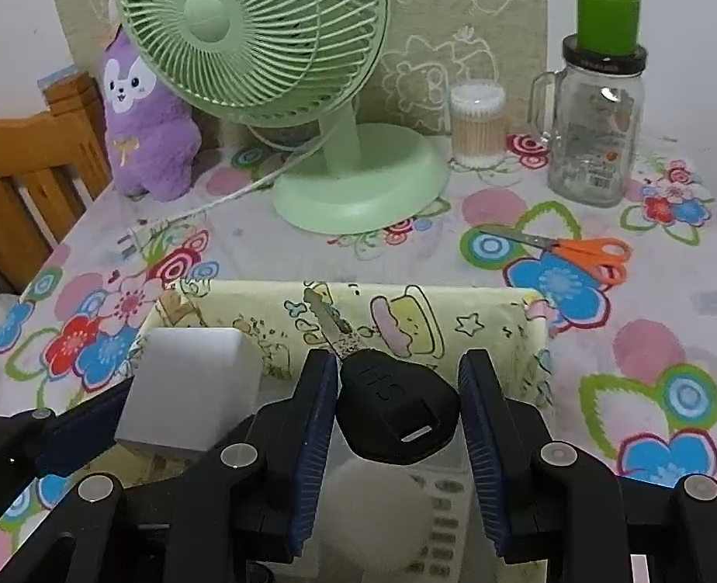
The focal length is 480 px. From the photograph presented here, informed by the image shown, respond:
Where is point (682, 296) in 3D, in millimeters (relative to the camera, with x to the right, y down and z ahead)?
(241, 9, 298)

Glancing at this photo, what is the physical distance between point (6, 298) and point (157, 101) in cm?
37.3

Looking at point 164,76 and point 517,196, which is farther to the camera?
point 517,196

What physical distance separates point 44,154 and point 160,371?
2.108 ft

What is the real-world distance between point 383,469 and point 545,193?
313 mm

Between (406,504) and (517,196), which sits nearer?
(406,504)

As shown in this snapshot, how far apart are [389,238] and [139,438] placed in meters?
0.295

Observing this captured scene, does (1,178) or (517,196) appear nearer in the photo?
(517,196)

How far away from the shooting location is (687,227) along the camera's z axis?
1.130 feet

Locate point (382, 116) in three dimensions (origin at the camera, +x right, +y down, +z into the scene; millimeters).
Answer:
(25, -199, 517)

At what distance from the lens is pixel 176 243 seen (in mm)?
448

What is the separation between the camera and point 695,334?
27.4 cm

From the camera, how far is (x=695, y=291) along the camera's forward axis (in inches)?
11.72

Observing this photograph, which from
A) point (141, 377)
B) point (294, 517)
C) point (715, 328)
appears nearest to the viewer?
point (294, 517)

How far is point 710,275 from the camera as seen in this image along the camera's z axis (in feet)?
0.998

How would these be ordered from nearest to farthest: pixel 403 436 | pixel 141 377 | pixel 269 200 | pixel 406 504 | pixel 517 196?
pixel 403 436 < pixel 141 377 < pixel 406 504 < pixel 517 196 < pixel 269 200

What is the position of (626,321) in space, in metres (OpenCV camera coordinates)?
(0.186, 0.025, 0.297)

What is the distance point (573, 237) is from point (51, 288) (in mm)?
510

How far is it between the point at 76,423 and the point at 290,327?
133 mm

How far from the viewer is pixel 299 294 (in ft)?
0.769

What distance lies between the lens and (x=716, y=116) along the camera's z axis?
42.0cm

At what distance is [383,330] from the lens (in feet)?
0.778

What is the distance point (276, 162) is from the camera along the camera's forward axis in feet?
1.719
